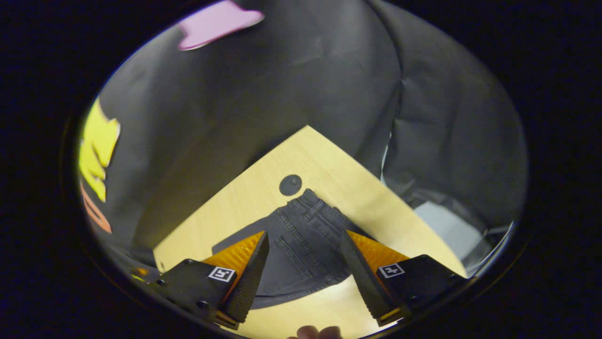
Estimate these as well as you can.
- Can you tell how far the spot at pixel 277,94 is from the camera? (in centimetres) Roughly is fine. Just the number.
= 32
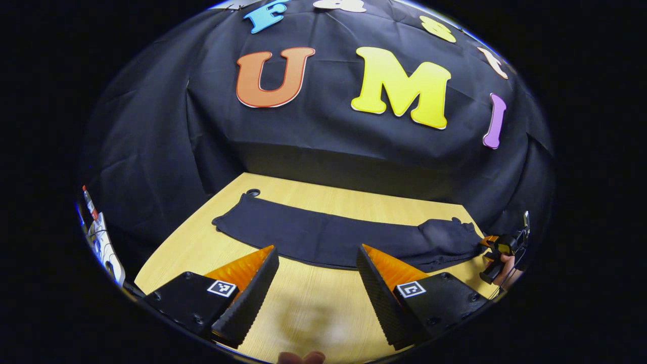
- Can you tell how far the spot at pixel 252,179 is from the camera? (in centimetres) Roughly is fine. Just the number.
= 66
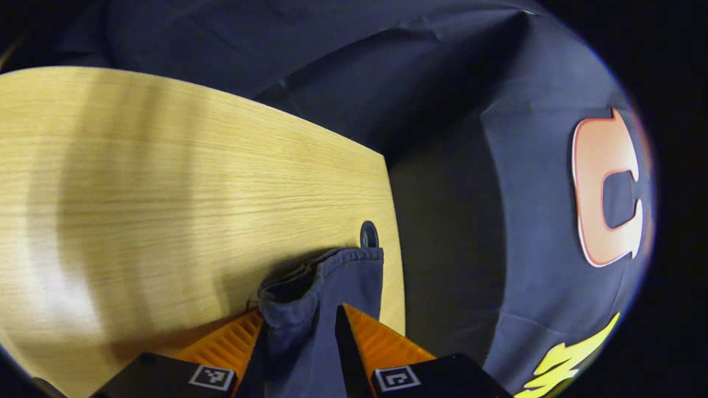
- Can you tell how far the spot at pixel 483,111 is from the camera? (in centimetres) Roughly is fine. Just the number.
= 30
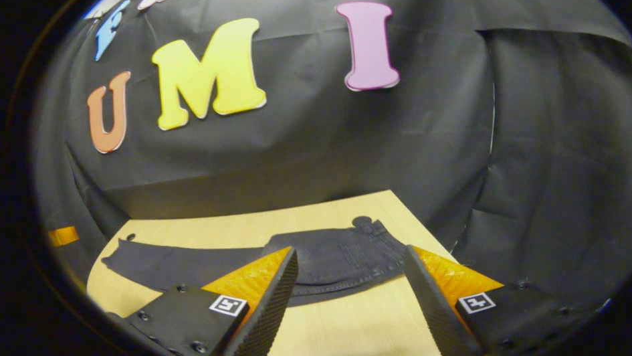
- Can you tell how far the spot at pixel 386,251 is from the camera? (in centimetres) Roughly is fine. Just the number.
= 41
